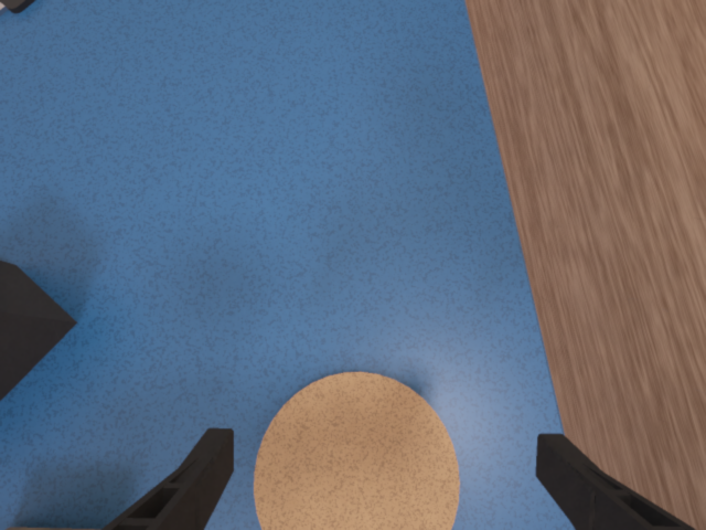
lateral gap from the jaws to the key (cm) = 21.5 left
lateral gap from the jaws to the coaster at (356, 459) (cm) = 0.7 left
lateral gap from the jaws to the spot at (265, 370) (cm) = 5.2 left
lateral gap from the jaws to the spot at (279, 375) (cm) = 4.5 left
